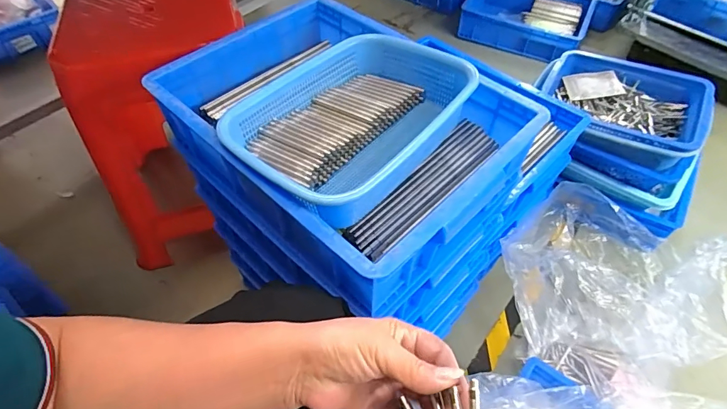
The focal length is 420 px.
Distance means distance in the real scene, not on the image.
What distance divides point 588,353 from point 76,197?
3.982 feet

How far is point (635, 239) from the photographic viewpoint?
2.994ft

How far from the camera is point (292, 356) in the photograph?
0.301 meters

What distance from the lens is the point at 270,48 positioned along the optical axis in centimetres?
62.1

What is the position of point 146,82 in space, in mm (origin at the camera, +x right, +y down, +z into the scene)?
(-263, -148, 512)

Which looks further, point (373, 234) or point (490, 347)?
point (490, 347)

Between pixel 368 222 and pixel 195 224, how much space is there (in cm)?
53.5

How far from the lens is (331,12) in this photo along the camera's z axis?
2.101 ft

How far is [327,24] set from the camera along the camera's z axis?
65.1cm

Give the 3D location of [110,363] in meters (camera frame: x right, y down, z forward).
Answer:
(-0.181, 0.114, 0.304)

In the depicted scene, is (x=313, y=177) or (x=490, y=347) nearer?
(x=313, y=177)

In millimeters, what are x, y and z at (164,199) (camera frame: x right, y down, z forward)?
(-533, -13, 1132)

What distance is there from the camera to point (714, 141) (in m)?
1.271

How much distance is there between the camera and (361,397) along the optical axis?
1.078 feet

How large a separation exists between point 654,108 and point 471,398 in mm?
904

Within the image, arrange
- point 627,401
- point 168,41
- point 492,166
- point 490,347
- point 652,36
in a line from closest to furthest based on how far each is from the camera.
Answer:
1. point 492,166
2. point 627,401
3. point 168,41
4. point 490,347
5. point 652,36

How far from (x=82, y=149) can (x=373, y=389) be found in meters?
1.130

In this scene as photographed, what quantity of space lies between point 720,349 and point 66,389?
0.715 m

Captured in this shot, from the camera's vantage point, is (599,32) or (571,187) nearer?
(571,187)

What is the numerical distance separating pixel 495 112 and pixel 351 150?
187 mm

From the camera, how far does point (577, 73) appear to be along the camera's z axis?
0.984 meters

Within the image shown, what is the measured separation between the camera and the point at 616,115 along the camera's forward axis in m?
0.893

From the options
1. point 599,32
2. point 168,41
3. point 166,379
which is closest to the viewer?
point 166,379
